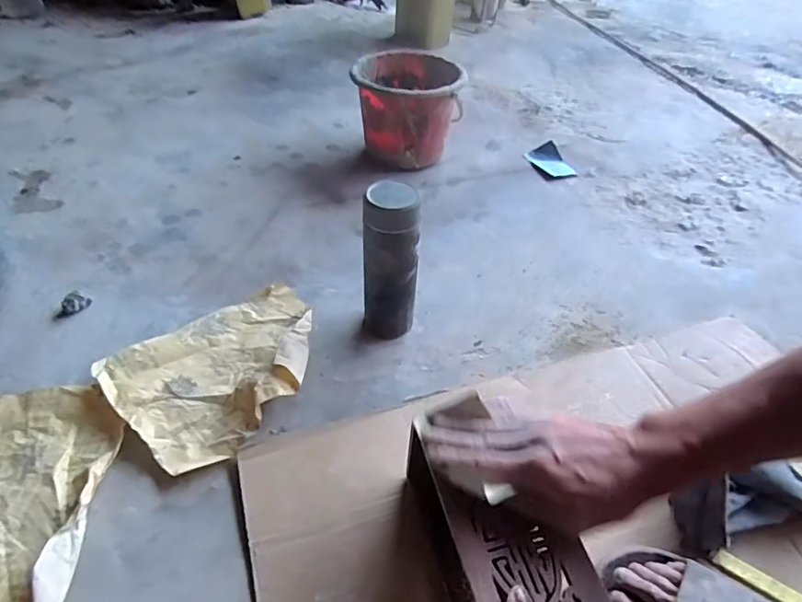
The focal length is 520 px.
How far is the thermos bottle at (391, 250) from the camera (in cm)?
66.2
